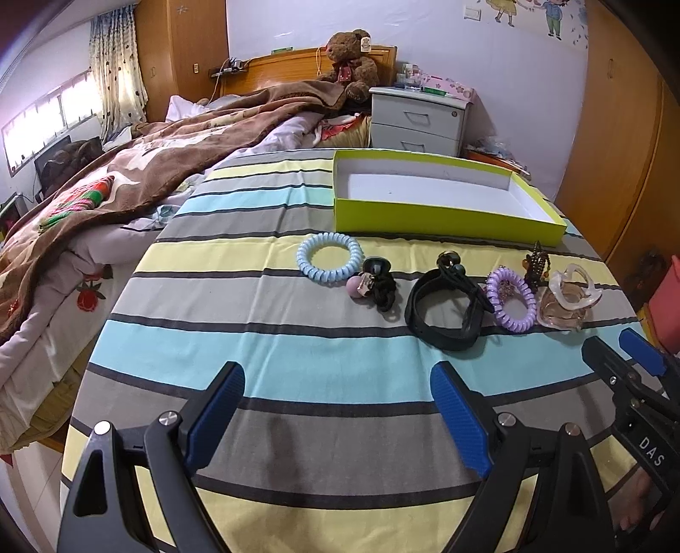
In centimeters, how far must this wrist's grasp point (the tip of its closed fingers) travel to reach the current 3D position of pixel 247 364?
5.8

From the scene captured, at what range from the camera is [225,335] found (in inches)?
6.44

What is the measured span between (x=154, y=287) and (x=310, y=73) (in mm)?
1737

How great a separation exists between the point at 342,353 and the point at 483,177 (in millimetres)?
346

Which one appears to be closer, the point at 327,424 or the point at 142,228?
the point at 327,424

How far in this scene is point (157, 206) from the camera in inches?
16.97

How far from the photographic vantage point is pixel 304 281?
0.196 m

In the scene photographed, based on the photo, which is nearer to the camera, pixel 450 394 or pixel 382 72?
pixel 450 394

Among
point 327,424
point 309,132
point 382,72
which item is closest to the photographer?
point 327,424

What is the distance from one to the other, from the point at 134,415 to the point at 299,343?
4.96 inches

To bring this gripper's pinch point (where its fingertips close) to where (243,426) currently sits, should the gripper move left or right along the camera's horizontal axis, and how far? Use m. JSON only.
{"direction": "left", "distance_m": 0.050}

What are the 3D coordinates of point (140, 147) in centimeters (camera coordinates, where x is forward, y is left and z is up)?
(98.1, 108.9, 81.0)

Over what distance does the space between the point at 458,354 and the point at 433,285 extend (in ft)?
0.175

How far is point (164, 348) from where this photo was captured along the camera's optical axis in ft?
0.508

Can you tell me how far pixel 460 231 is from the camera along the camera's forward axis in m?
0.230

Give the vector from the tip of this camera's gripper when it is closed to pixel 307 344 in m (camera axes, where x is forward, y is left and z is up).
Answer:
(0.030, 0.018, 0.003)

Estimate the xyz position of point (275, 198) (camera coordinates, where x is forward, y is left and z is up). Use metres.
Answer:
(0.287, 0.071, 0.111)

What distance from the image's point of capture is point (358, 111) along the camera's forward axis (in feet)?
3.265

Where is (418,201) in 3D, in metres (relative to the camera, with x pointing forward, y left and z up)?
(0.277, -0.094, 0.105)

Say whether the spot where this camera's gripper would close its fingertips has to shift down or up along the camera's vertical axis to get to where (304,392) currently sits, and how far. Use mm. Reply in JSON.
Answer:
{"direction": "down", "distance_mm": 21}

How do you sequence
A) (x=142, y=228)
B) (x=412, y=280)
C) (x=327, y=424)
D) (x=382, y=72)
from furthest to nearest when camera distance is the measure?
(x=382, y=72), (x=142, y=228), (x=412, y=280), (x=327, y=424)

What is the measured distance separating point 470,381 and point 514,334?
0.058m

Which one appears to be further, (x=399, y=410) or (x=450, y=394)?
(x=399, y=410)

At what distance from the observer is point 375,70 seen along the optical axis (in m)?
0.896

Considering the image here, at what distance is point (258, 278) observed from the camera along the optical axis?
199mm

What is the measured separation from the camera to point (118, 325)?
6.49 inches

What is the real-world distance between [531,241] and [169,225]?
42.3 cm
